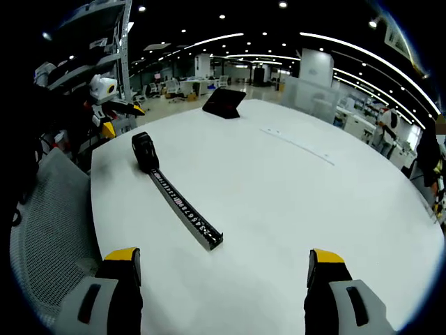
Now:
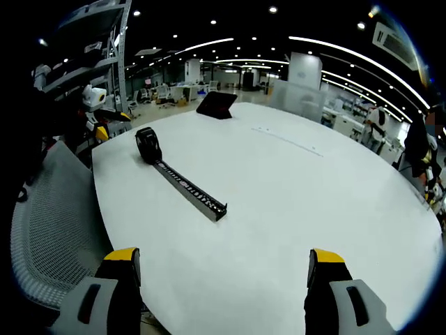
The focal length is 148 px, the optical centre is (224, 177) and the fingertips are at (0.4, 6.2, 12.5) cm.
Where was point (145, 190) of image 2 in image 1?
[140, 200]
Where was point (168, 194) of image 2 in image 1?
[162, 206]
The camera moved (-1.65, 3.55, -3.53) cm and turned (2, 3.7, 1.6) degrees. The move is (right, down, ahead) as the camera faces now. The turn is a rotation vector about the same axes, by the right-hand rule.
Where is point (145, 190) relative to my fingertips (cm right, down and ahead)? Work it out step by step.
Same point in image 1: (140, 200)
Lens distortion: too large to triangulate
Estimated depth: about 25.9 cm
Right of the camera: about -15.4 cm
Down from the camera: about 2.7 cm
Offset = (right, down, depth) - fingertips = (-15.4, 2.7, 25.9) - (0.4, 6.2, 12.5) = (-15.8, -3.5, 13.4) cm
Would the fingertips close on that exact spot? no
